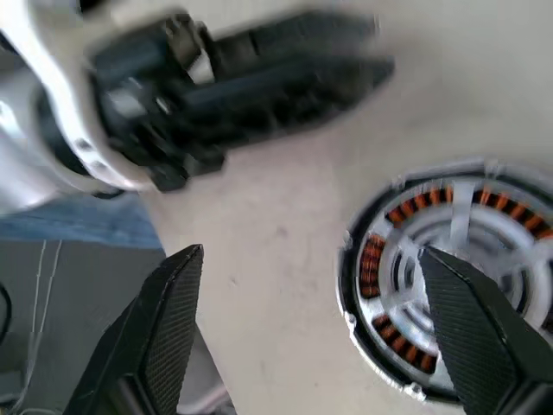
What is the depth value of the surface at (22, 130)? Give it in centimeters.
12.8

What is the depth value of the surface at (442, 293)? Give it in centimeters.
8.9

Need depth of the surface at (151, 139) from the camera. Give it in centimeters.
12.5

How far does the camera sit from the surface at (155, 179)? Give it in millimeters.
143

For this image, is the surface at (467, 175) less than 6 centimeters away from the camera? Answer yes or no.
No

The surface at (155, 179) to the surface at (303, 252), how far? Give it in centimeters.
8.8

